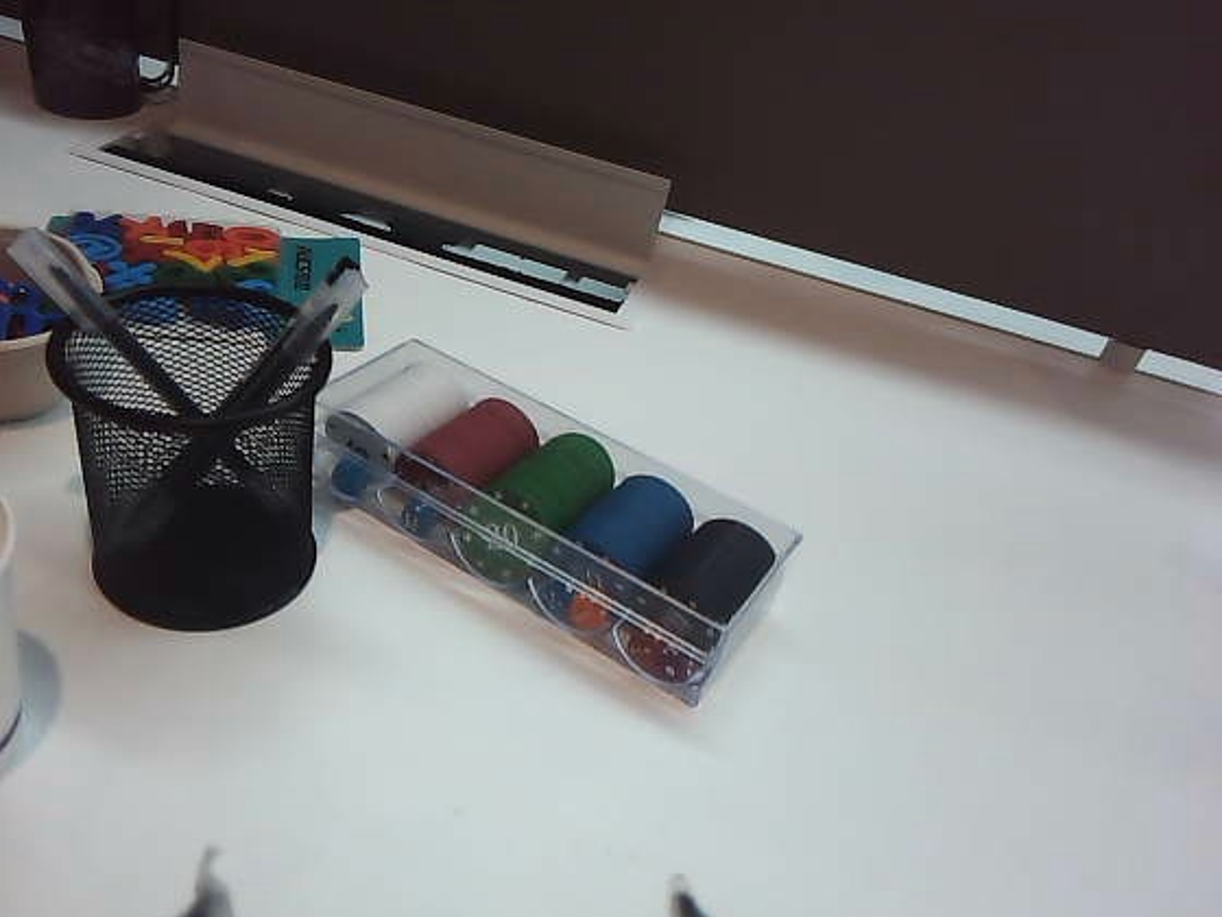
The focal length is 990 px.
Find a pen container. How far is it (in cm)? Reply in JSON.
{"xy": [197, 492], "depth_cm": 32.8}
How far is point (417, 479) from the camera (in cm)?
41.0
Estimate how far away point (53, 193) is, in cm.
61.5
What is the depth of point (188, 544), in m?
0.345
